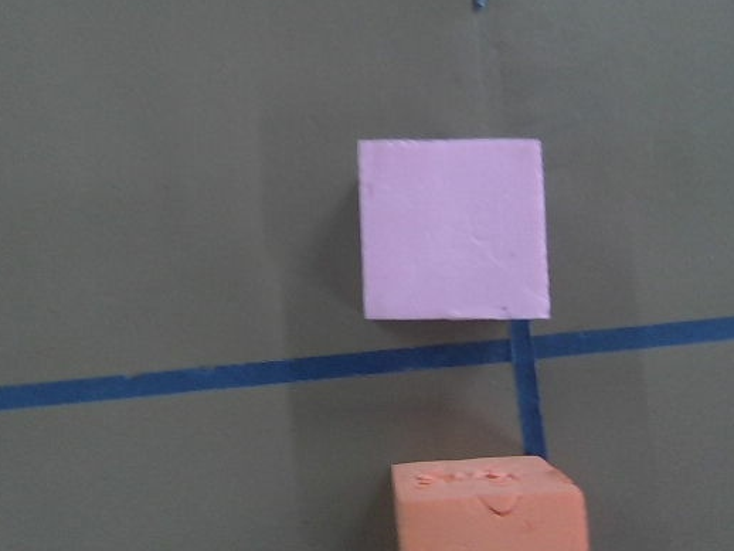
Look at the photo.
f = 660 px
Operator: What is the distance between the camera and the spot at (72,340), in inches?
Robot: About 10.8 in.
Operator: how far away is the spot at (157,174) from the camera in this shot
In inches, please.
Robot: Close to 11.0 in.
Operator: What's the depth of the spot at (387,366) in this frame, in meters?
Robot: Estimated at 0.277 m.
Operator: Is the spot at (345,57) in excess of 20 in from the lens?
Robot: no
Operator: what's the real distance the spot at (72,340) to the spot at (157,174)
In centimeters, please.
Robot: 7.7 cm or so.
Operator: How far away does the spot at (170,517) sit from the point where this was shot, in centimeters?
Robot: 27.2 cm, roughly.
